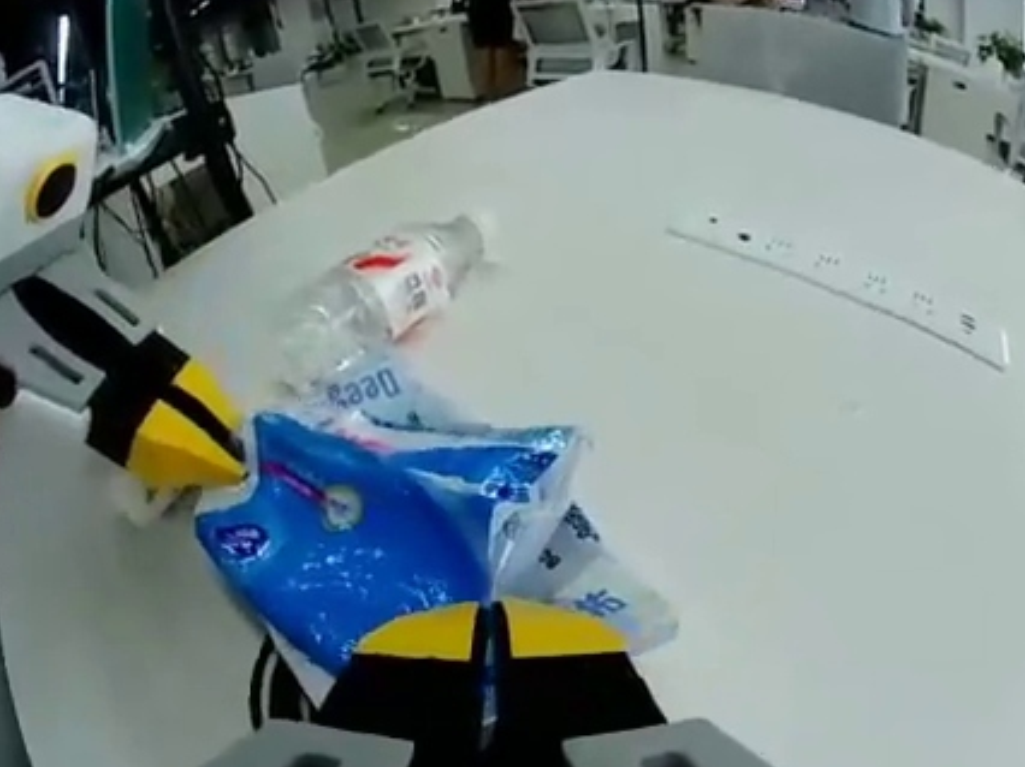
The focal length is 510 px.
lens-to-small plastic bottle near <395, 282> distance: 294 mm
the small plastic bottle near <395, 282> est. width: 56 mm
